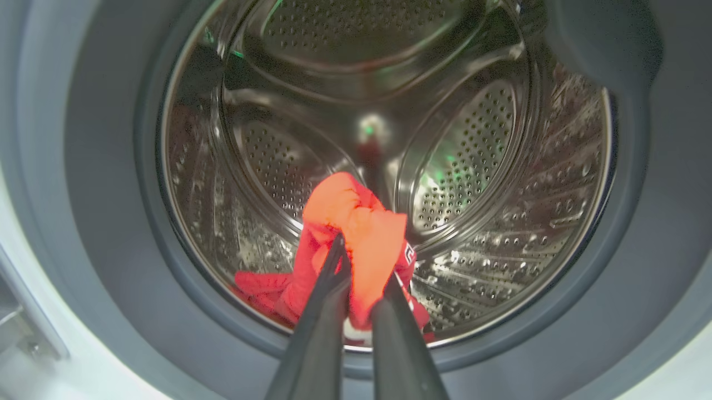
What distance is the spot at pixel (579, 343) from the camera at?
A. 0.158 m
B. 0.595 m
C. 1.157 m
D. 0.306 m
A
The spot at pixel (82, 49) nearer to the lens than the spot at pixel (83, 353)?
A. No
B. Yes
B
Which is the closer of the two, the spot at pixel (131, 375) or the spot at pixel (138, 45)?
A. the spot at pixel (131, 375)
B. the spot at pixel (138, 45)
B
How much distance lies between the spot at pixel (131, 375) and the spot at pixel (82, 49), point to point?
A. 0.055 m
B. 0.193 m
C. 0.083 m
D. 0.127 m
B
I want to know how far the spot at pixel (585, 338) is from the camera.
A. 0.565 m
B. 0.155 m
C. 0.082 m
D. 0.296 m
B
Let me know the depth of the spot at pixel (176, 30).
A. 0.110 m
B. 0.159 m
B
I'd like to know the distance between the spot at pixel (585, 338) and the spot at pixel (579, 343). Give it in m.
0.005 m
